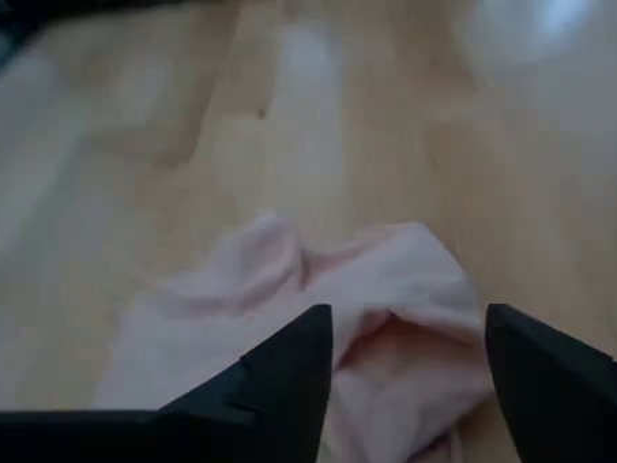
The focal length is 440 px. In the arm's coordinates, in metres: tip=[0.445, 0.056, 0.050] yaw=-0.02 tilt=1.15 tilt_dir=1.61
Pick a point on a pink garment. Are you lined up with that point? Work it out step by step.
Pink garment: pixel (410, 381)
Where the gripper would land if lowered vertically: (418, 402)
Gap right in the picture: about -0.002 m
Gap up in the picture: about 0.007 m
Picture right, in the arm's axes = (cos(yaw), sin(yaw)) = (cos(-0.02), sin(-0.02)) = (1.000, -0.020)
Picture up, in the arm's axes = (-sin(yaw), cos(yaw)) = (0.020, 1.000)
Move = gap right * picture right + gap up * picture up = -0.002 * (1.000, -0.020) + 0.007 * (0.020, 1.000) = (-0.002, 0.007) m
Goal = tip + move = (0.445, 0.056) + (-0.002, 0.007) = (0.443, 0.063) m
Length of the move = sqrt((-0.002)^2 + 0.007^2) = 0.007 m
Lined up (within 0.02 m)? 0.007 < 0.02, so yes
